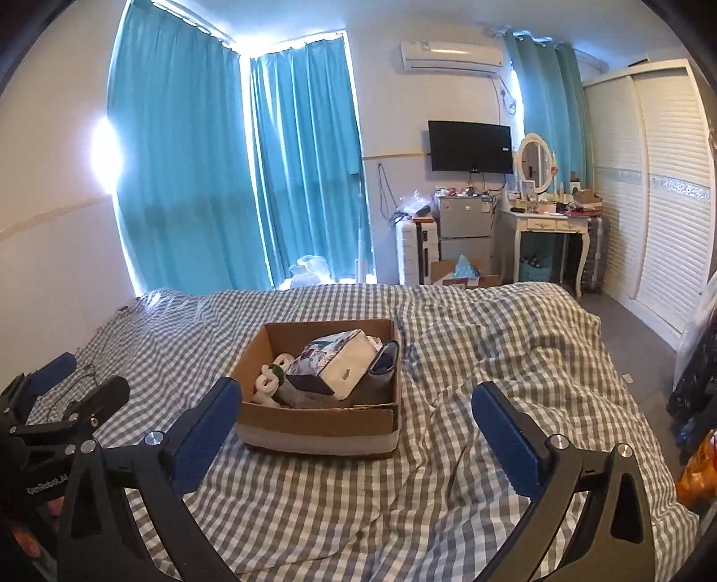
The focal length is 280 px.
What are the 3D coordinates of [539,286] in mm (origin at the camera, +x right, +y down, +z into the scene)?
(470, -36, 607)

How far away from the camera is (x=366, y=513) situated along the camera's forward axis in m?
0.25

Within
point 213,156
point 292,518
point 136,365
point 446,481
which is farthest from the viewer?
point 213,156

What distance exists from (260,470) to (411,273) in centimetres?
183.6

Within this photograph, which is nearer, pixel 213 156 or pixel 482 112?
pixel 213 156

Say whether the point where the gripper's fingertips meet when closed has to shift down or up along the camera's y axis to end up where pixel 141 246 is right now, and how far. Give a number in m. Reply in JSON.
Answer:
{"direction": "up", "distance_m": 0.295}

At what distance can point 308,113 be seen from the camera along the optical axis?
1968mm

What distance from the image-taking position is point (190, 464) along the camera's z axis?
0.06m

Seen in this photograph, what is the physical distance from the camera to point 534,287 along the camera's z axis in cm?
59.6

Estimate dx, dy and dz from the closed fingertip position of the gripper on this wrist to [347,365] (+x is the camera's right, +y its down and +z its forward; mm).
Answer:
(-13, 39, 188)

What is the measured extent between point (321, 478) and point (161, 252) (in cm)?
138.2

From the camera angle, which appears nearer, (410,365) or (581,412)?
(581,412)

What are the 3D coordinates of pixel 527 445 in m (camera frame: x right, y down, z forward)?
(0.052, 0.044, 0.065)

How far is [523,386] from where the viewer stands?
1.076 ft

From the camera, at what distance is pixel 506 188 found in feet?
6.39

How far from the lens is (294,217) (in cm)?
236.2

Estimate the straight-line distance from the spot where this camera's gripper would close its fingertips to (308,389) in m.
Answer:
0.23

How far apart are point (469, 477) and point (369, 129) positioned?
7.726 ft

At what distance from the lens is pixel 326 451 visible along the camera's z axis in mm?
309

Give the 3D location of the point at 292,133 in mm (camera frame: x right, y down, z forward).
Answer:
(-569, -1461, 2046)

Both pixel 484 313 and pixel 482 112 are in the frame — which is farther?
pixel 482 112

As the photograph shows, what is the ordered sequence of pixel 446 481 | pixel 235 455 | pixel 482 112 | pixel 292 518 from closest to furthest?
pixel 292 518 < pixel 446 481 < pixel 235 455 < pixel 482 112

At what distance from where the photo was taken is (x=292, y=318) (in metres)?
0.62

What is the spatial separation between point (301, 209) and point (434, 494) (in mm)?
2394

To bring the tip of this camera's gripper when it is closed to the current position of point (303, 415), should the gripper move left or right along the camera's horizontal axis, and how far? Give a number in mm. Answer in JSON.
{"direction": "left", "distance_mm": 61}

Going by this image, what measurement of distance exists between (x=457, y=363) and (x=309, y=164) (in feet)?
7.28

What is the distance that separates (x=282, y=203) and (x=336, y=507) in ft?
7.96
